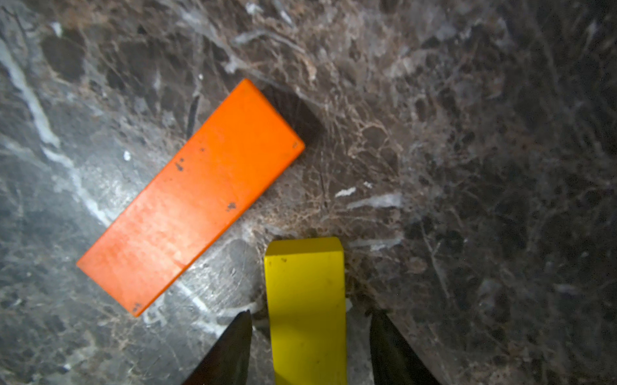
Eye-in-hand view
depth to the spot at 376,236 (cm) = 9.6
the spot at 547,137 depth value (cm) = 9.2
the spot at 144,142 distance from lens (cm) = 8.7
